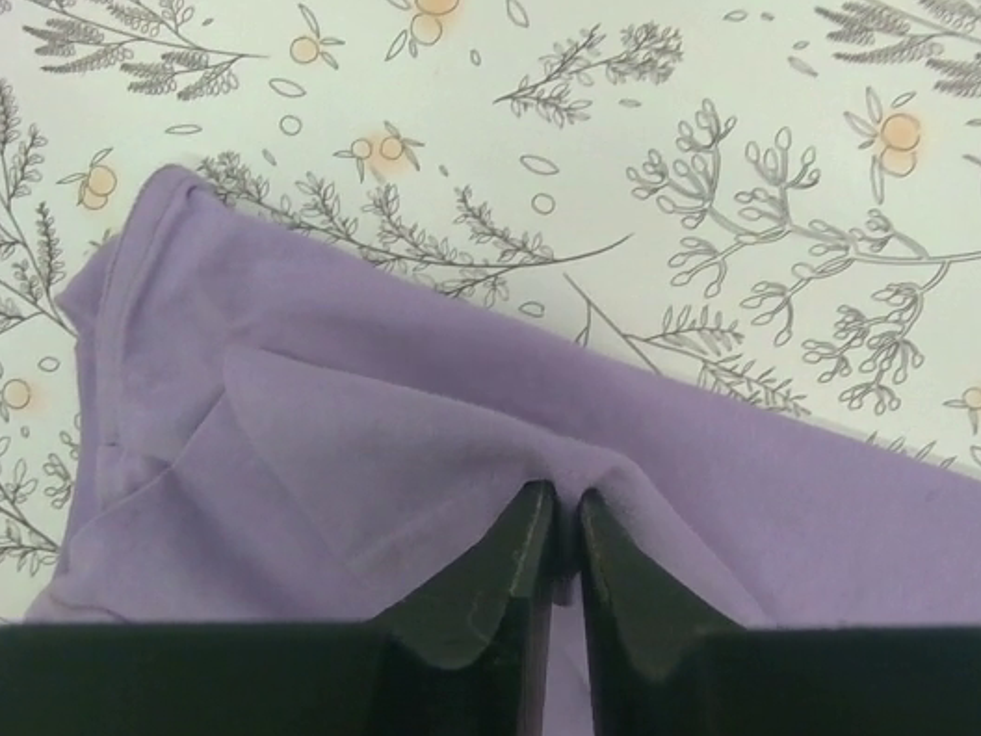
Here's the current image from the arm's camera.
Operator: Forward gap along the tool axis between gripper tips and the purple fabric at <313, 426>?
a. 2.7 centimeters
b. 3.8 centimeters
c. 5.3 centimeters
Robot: b
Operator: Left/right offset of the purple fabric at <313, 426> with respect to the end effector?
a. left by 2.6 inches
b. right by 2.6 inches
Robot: a
